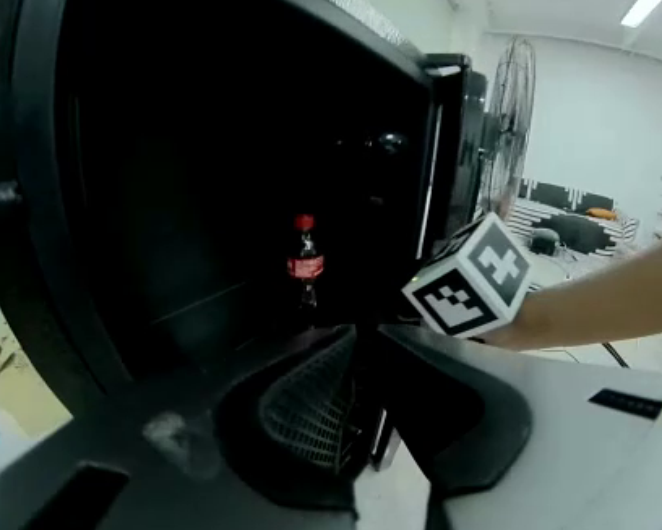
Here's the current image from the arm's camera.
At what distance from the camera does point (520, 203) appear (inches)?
95.1 inches
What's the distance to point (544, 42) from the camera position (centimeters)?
156.5 centimeters
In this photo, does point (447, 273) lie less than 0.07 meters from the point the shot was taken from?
no
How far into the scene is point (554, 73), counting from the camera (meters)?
1.701 meters
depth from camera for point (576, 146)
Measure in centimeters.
195.1 centimeters
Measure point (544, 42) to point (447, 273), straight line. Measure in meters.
3.984 meters
